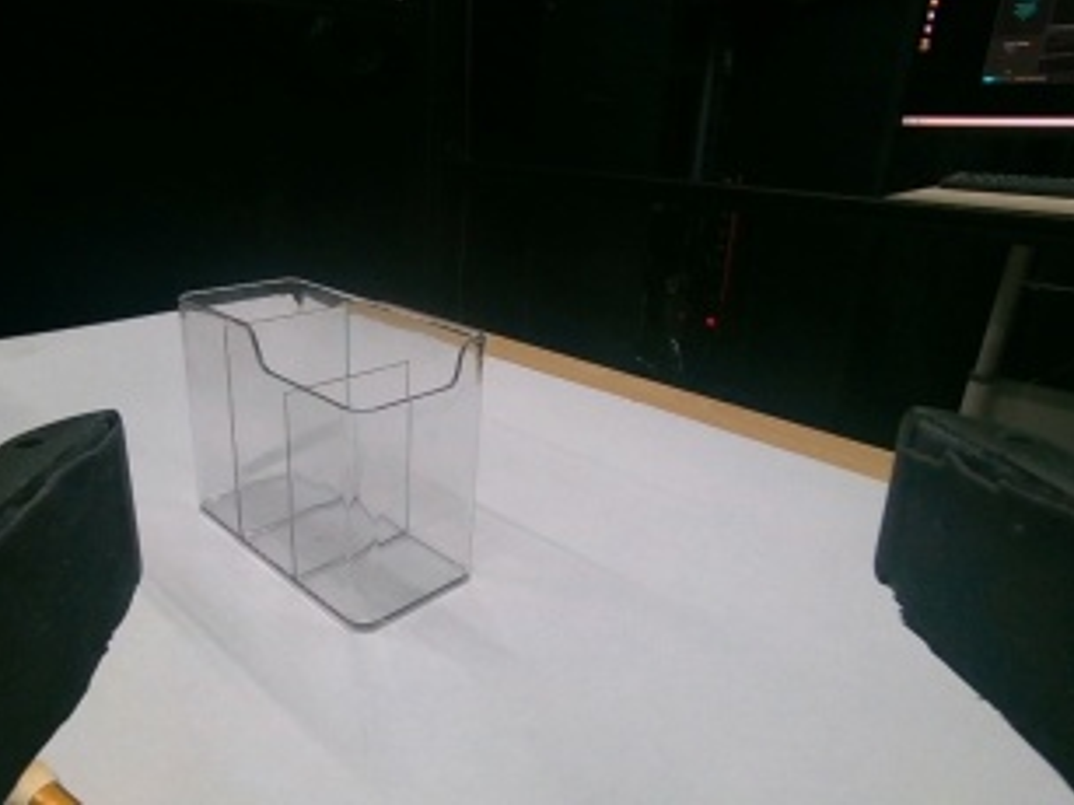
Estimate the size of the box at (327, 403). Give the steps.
Actual size ≈ 13.4 cm
Opposite edges: (316, 601), (334, 290)
Size in the image = √((334 − 316)² + (601 − 290)²) = 312 px
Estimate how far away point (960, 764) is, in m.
0.23
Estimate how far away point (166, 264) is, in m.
1.19
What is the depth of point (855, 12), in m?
1.45
